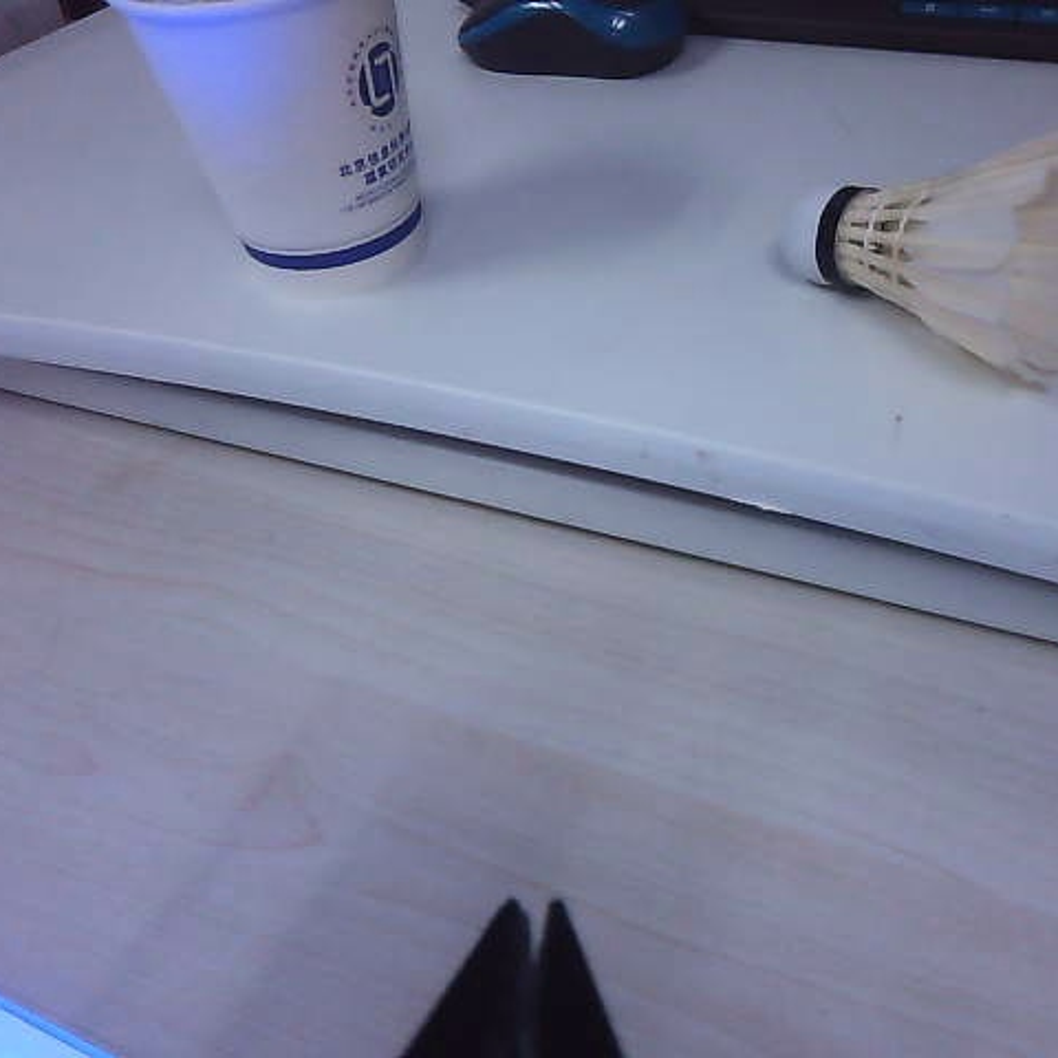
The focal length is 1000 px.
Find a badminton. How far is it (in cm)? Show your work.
Location: (986, 243)
Edges: (952, 175), (1004, 371)
Apparent size = sqrt((1004 - 952)^2 + (371 - 175)^2) = 203 px
True size: about 4.9 cm
Distance from the camera = focal length * true size / apparent size = 1000 * 4.9 / 203 = 24.1 cm
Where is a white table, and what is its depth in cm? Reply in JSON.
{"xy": [646, 333], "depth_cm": 27.9}
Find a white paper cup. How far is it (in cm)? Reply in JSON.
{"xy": [300, 135], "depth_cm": 26.2}
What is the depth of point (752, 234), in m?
0.310
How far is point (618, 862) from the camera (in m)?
0.235
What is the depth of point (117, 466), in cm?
35.2
